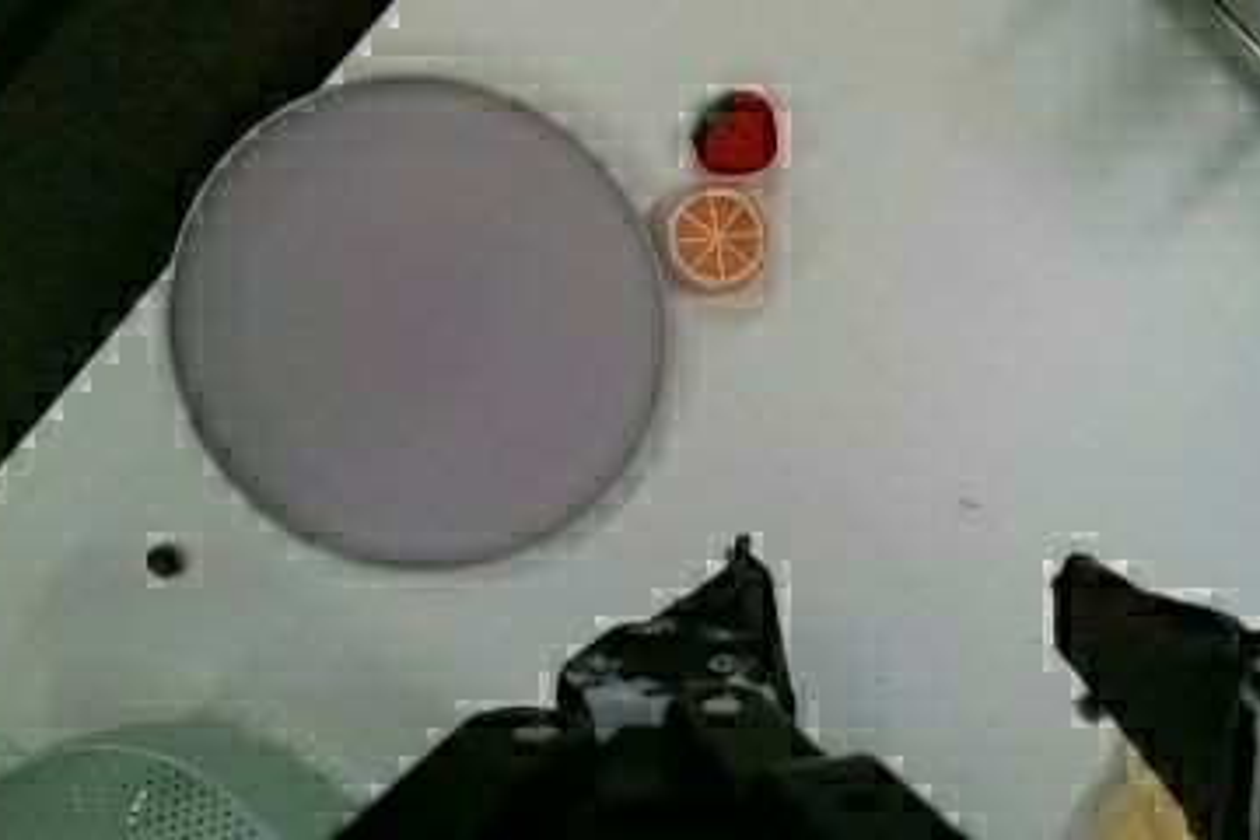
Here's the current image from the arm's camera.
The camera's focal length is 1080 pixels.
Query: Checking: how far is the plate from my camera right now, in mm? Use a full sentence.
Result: The distance from the camera to the plate is 509 mm.
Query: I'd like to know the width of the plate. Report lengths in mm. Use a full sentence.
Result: The real-world width of the plate is close to 230 mm.
